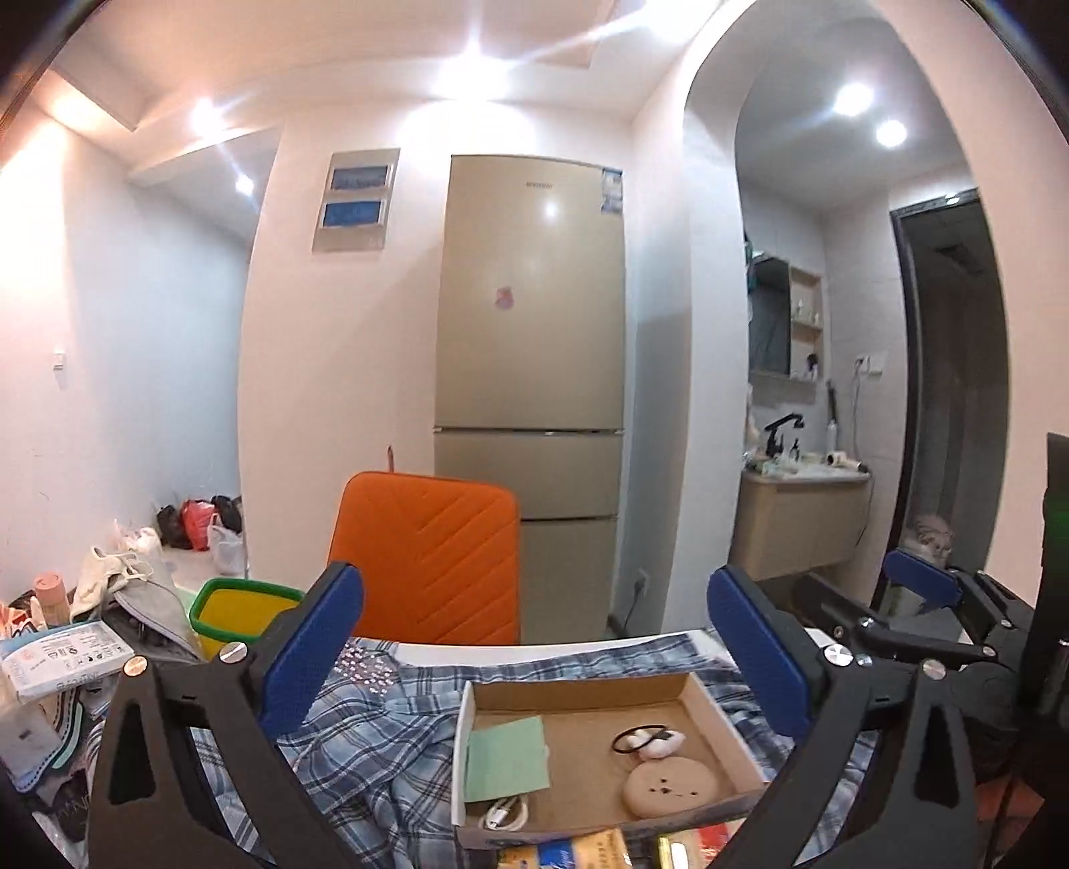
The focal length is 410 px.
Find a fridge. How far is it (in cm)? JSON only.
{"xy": [528, 400], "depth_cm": 109.5}
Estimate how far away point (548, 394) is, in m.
1.101
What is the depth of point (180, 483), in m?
2.217
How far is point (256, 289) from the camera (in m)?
1.381
